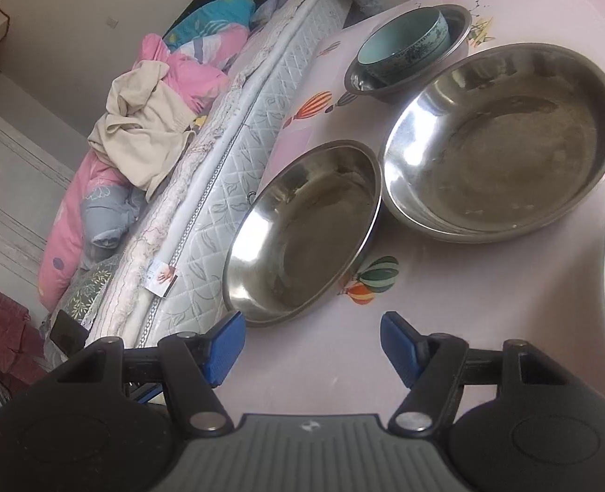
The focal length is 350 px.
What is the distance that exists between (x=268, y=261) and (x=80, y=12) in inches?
112.41

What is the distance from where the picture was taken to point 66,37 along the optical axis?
2030 mm

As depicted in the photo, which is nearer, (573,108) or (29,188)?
(573,108)

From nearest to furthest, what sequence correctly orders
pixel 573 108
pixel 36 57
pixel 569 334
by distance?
1. pixel 569 334
2. pixel 573 108
3. pixel 36 57

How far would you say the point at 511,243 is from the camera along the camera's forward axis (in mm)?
193

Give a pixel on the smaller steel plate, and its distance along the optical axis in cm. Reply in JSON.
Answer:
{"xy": [301, 232], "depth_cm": 35.2}

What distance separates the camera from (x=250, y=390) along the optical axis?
29.2cm

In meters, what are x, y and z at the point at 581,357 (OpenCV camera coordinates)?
(0.141, 0.058, 0.129)

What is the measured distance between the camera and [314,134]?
1.511 ft

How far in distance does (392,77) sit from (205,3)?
1.981m

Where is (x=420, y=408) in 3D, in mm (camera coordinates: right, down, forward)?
(23, 32, 61)

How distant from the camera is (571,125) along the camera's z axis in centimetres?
18.5

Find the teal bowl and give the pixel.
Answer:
(404, 45)

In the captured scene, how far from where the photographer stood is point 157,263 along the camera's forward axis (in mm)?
613

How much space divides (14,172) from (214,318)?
8.920ft

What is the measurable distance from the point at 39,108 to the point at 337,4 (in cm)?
335.0

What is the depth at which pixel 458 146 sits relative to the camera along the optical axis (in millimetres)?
260

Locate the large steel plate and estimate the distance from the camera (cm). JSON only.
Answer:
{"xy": [502, 139], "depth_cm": 23.2}

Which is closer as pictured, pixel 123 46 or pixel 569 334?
pixel 569 334

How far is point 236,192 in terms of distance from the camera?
2.581 feet
